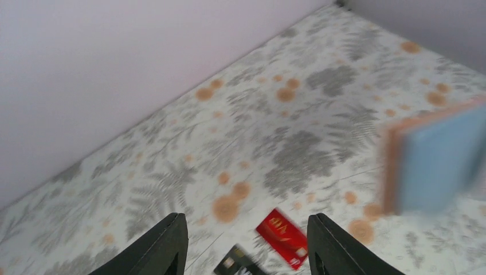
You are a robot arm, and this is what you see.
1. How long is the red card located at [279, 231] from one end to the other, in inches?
Physically, the red card located at [279, 231] is about 3.3 in in length.
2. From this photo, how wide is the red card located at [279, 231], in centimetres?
For the red card located at [279, 231], the width is 4.9 cm.
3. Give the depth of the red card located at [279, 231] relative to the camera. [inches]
Relative to the camera, the red card located at [279, 231] sits at a depth of 15.6 in.
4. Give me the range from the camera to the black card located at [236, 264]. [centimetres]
The black card located at [236, 264] is at a depth of 37.2 cm.
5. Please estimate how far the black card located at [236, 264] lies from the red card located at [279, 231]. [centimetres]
The estimated distance from the red card located at [279, 231] to the black card located at [236, 264] is 8.2 cm.
